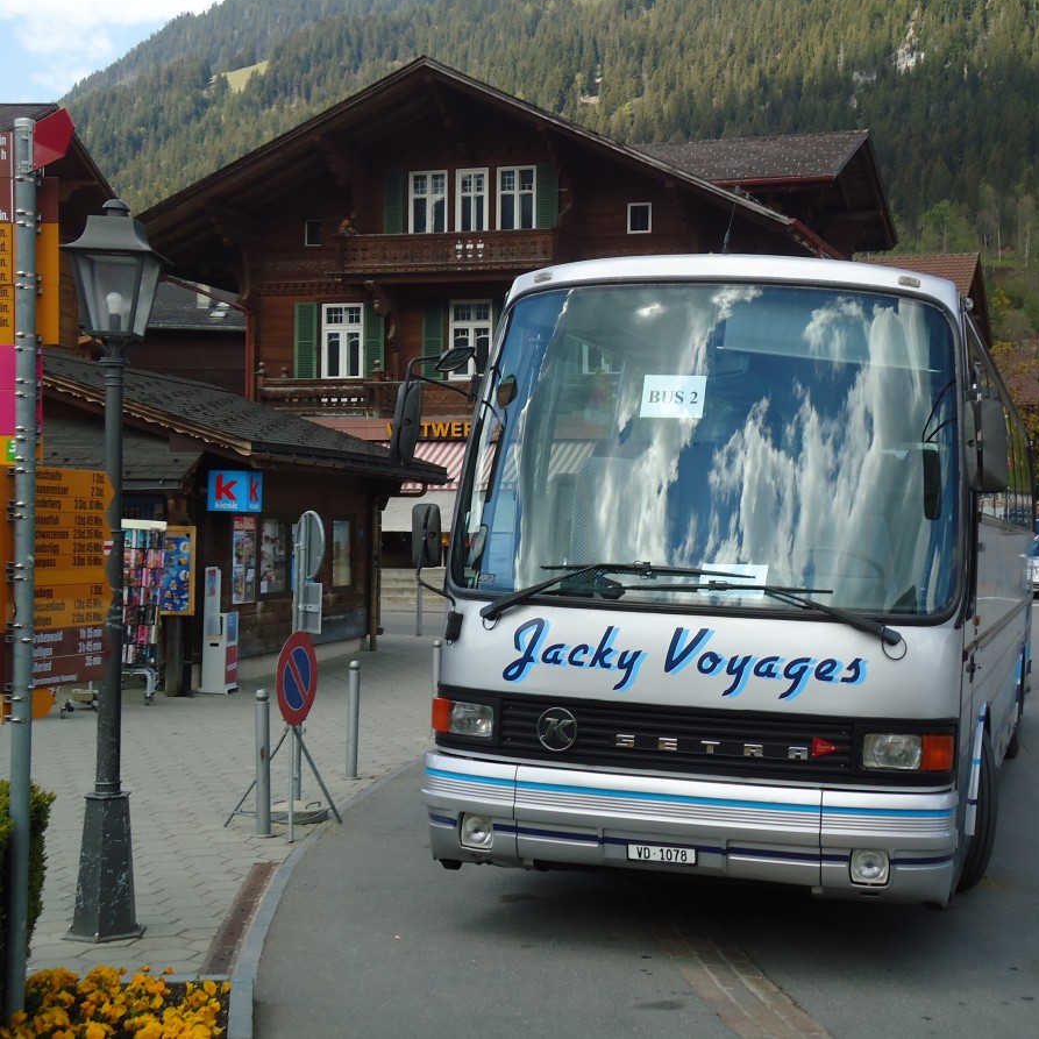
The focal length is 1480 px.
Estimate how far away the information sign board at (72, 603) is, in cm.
544.9
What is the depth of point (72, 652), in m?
5.430
